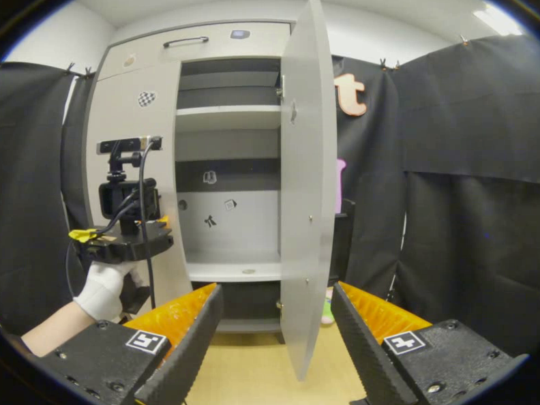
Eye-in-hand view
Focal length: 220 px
Query: For the log: distance between the spot at (395,122) and the shoe cabinet seen at (193,46), in mm?
Result: approximately 1082 mm
Query: For the log: distance between the spot at (374,217) and the spot at (367,221), in mm?
Result: approximately 48 mm
Query: For the log: distance between the spot at (251,249) and the spot at (303,304), in mm?
Result: approximately 593 mm
Query: For the log: distance between the spot at (247,364) and the spot at (339,56), in mm?
Result: approximately 1709 mm
Query: The spot at (395,122) nearer to the lens than the shoe cabinet seen at (193,46)?
Result: no
Query: Checking: how far is the spot at (303,304) from my camera right now, in mm?
Result: approximately 313 mm
Query: Report the depth value at the spot at (251,249). Give it in mm.
Result: approximately 890 mm
